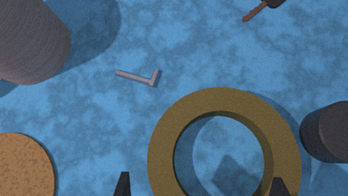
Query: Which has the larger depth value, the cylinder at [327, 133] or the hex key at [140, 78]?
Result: the hex key
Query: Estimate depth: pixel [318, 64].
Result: 8.5 inches
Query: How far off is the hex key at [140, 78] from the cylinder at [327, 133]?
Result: 6.1 inches
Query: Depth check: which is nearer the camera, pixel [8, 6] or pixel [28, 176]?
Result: pixel [8, 6]
